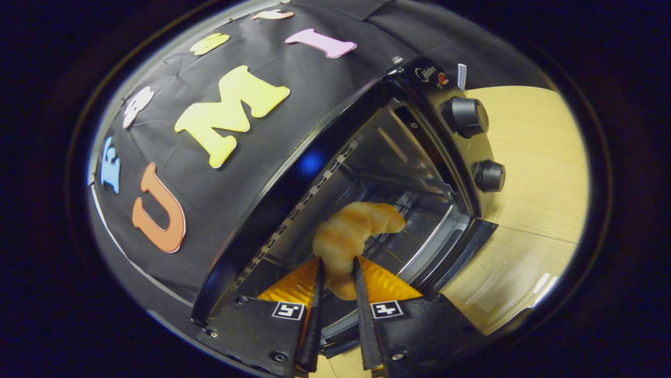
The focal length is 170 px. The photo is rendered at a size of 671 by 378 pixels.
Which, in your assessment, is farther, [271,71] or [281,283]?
[271,71]

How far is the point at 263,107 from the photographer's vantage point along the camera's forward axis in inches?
17.43

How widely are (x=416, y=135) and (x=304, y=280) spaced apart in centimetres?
13.8

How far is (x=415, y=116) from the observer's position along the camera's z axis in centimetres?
9.2

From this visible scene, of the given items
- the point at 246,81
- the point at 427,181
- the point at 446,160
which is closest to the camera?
the point at 446,160

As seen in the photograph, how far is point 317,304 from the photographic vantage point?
0.072 m

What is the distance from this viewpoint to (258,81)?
1.366ft

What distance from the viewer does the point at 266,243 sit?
3.15 inches

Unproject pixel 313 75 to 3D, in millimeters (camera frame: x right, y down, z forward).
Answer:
(-84, -463, 455)

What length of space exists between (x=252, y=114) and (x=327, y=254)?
0.529 meters

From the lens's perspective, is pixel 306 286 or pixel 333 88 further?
pixel 333 88

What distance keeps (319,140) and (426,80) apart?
9.0 cm

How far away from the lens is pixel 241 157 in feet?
1.474

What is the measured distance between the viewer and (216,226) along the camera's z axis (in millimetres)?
445

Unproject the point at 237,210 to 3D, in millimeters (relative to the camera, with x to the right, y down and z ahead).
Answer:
(-318, 66, 467)

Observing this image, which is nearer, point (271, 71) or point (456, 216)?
point (456, 216)

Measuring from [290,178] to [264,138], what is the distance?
0.466m

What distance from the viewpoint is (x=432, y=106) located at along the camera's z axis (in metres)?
0.084

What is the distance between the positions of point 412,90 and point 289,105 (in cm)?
49.6

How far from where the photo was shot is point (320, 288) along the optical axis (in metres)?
0.090

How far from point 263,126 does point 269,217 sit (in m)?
0.489

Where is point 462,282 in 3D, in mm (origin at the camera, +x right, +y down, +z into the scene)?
(143, 117, 125)

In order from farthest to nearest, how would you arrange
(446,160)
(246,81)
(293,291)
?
(246,81) → (446,160) → (293,291)
